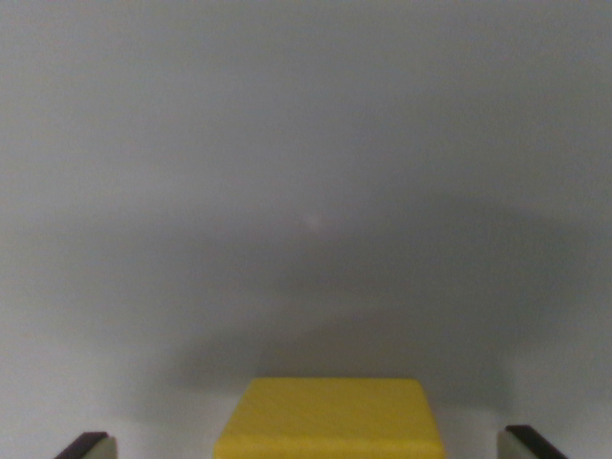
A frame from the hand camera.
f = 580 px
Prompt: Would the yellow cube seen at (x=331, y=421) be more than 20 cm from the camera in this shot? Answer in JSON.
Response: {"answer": false}

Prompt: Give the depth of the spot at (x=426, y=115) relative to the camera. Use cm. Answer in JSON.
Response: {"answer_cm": 15.8}

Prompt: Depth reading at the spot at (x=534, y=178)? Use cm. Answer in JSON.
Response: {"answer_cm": 15.7}

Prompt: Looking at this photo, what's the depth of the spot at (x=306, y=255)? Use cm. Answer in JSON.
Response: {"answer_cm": 16.1}

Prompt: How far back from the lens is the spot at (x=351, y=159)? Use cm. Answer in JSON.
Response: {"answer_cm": 15.9}

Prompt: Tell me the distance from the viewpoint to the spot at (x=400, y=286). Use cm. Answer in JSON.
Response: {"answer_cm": 16.0}

